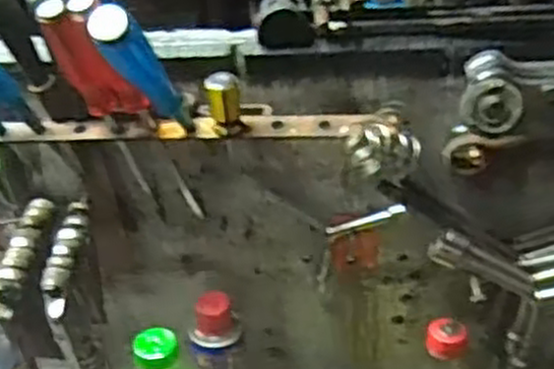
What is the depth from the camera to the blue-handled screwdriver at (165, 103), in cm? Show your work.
Edge pixels: (88, 16), (204, 214)
Physical size parallel to the image plane ≈ 16.9 cm
Size in the image = √((204 − 88)² + (214 − 16)²) = 229 px
Focal length ≈ 780 px
Depth = focal length × physical size ÷ size in the image = 780 × 16.9 ÷ 229 = 57.6 cm
